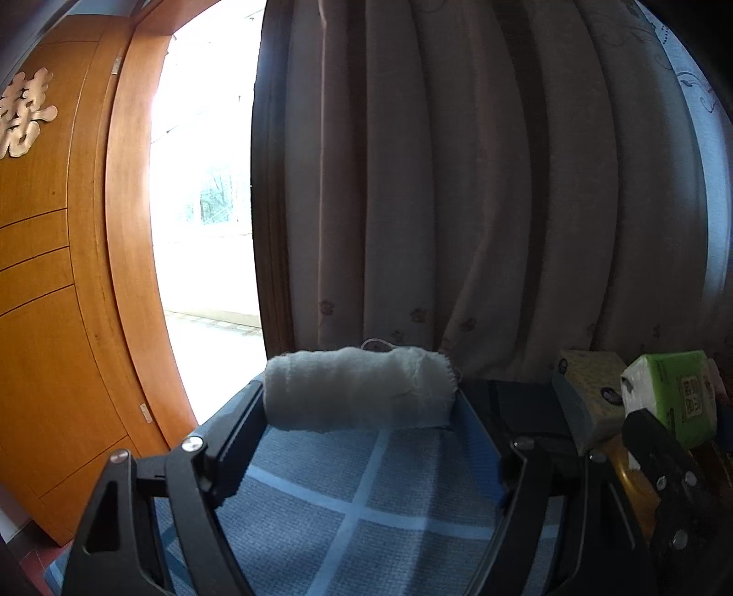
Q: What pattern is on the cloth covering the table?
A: It has a pattern of light blue lines crossing on a darker blue background.
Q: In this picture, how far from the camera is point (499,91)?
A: 6.8 inches
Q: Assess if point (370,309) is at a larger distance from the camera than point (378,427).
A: Yes
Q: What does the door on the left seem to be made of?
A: The door seems to be made of wood.
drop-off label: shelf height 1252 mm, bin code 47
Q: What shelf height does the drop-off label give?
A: The label gives a shelf height of 1252 mm.
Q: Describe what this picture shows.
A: A gripper's two jaws are around a white fabric roll above a blue cloth, with curtains behind it, an open door on the left and packages on the right.
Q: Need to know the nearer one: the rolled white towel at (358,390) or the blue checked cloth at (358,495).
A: The rolled white towel
